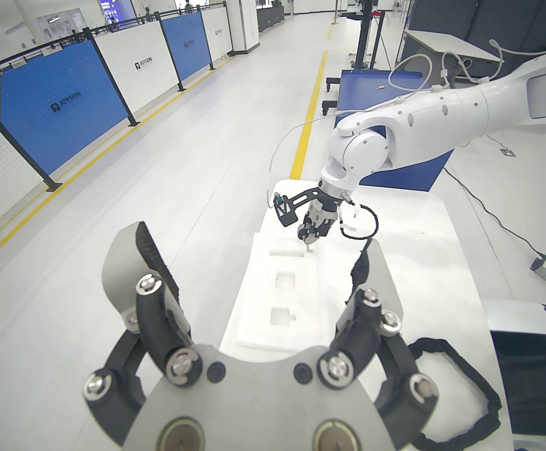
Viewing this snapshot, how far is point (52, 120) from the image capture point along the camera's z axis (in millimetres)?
1958

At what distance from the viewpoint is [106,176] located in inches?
83.45

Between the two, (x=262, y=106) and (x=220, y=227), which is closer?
(x=220, y=227)

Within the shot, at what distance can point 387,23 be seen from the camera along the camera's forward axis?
3.743 meters

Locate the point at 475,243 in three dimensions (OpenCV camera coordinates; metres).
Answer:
(1.383, 0.091, 1.229)

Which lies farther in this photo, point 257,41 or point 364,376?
point 257,41

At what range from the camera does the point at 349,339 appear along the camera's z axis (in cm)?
7.1

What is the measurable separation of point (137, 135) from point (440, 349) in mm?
3444

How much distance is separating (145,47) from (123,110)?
1071 mm

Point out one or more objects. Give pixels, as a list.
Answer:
- chain (475,378)

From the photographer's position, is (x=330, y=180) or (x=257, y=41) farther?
(x=257, y=41)

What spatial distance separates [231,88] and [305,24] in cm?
555.2

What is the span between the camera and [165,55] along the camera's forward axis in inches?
128.38

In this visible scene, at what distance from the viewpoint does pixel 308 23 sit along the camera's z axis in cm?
642.4

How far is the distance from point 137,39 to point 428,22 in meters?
4.133

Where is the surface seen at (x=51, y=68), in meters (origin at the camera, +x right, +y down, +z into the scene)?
(-2.157, -1.656, 1.833)

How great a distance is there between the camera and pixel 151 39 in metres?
2.913

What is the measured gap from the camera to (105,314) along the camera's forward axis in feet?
3.731
